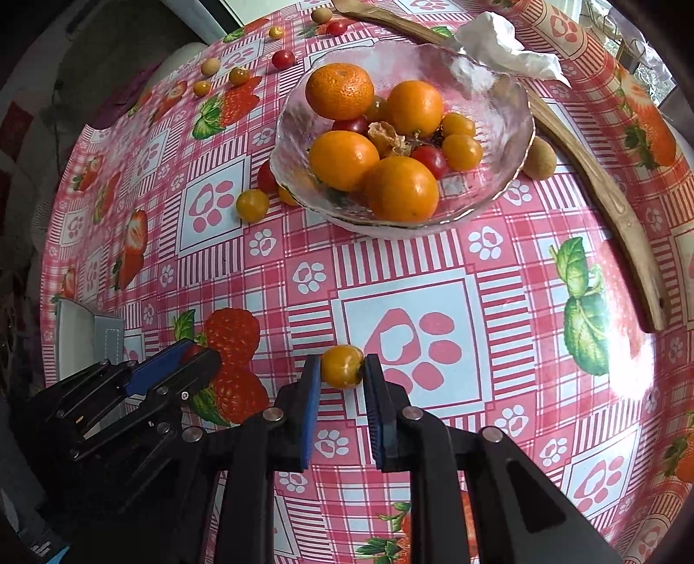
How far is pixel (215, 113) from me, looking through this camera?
approx. 207 mm
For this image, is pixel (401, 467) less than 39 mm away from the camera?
no
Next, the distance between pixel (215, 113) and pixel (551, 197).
approx. 302 mm
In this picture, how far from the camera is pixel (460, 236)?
approx. 128 mm
